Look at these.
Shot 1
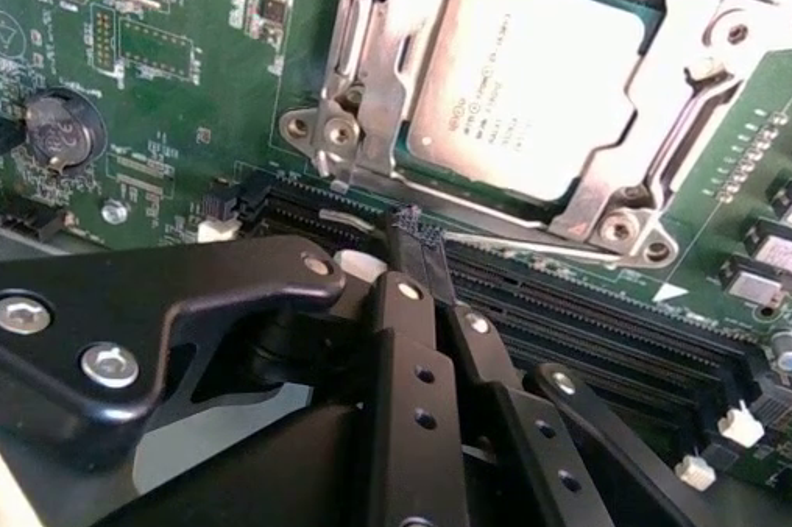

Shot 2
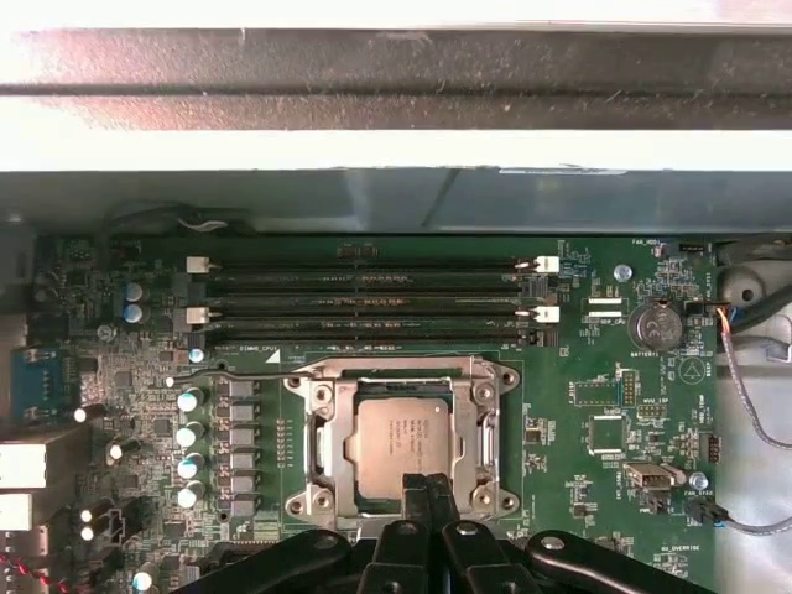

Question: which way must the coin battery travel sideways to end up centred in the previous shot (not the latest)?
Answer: right

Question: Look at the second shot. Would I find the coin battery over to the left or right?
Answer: right

